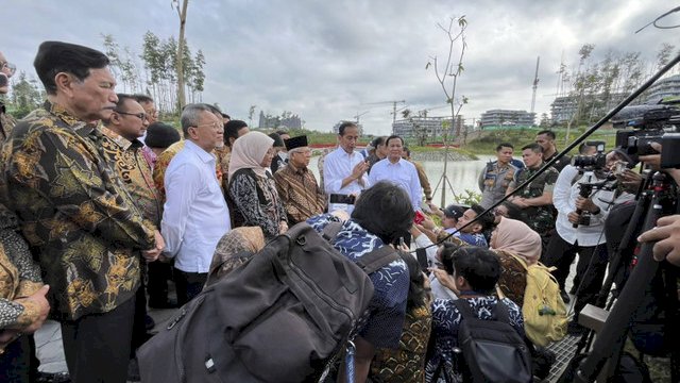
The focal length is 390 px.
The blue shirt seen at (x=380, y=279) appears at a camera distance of 149 cm.
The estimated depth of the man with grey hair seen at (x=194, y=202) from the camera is 229 cm.
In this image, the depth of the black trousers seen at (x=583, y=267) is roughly 338 cm.
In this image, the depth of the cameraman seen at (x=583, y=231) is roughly 325 cm.
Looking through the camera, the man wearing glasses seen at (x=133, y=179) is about 241 cm away.
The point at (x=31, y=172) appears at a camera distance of 159 cm.
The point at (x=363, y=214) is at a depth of 163 cm.
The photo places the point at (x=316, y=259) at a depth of 132 cm.
